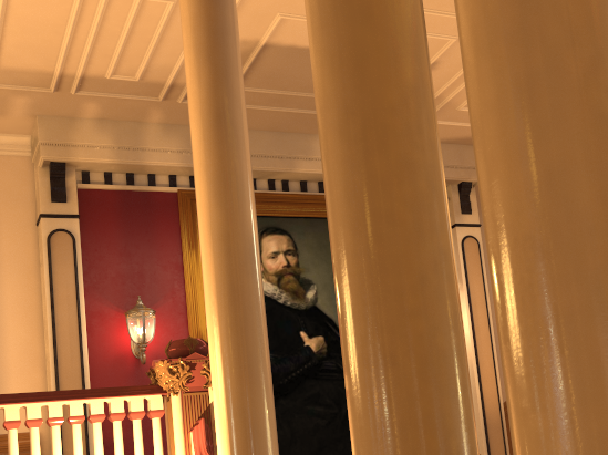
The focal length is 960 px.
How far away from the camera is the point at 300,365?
11067 millimetres

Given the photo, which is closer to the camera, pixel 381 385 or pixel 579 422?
pixel 579 422

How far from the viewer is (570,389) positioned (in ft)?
5.73

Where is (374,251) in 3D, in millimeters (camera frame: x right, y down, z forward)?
(193, 66, 2625)

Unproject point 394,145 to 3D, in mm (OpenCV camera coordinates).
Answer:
(249, -224, 2698)

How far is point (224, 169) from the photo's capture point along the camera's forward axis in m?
6.04

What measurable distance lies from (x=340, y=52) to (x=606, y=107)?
106 centimetres

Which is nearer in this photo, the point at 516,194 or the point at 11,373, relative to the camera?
the point at 516,194

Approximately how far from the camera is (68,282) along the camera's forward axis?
34.2ft

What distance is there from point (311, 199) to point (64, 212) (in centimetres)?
277

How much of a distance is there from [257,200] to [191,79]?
5.22 m

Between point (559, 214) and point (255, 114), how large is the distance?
9.25 metres

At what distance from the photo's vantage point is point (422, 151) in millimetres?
2726

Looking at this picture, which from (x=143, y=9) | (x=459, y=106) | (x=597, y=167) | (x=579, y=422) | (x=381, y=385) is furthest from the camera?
(x=459, y=106)

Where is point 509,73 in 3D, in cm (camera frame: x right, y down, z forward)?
(41, -31, 195)

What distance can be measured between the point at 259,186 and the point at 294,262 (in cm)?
99

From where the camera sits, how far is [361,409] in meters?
2.56

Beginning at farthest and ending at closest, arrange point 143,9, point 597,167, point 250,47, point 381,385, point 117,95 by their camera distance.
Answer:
point 117,95 → point 250,47 → point 143,9 → point 381,385 → point 597,167

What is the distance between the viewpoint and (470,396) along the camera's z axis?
8.51 ft

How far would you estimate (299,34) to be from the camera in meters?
9.31

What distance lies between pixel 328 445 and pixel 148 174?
3.63 meters

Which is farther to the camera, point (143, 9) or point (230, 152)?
point (143, 9)

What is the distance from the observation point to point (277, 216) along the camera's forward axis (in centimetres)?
1154
